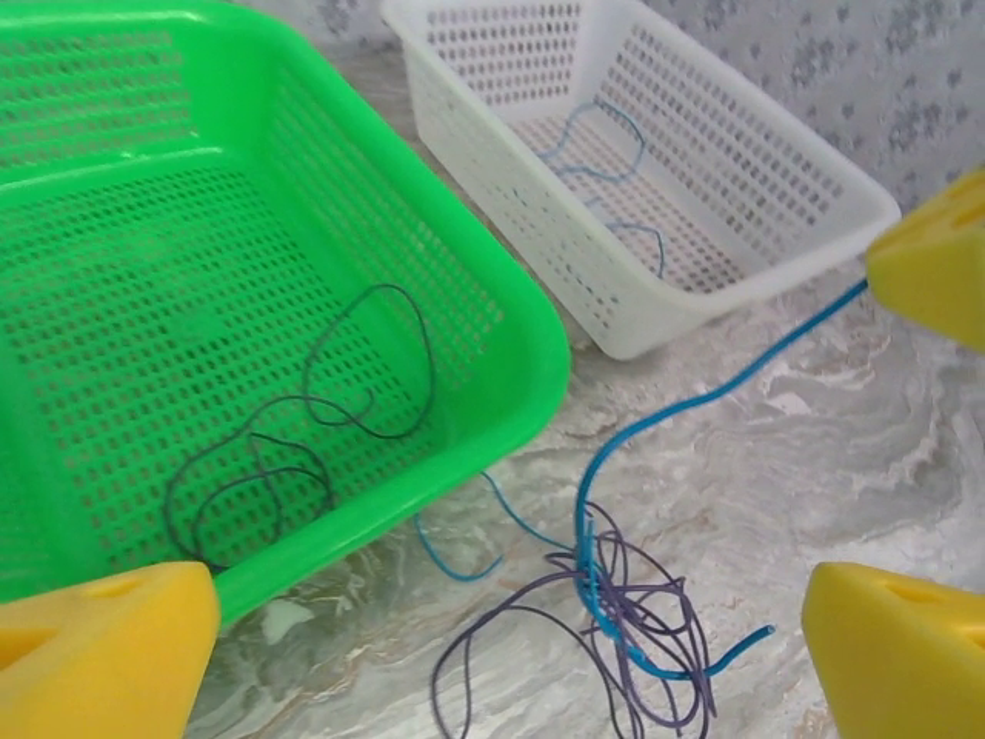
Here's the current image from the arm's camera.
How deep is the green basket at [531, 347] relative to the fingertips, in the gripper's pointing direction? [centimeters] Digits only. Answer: 19.1
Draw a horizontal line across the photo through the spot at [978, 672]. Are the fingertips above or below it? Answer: above
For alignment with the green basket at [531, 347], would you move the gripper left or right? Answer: right
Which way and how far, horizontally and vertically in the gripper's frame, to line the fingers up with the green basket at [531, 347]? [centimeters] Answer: right: 1.1 and down: 4.0
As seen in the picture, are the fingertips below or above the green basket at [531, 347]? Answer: below
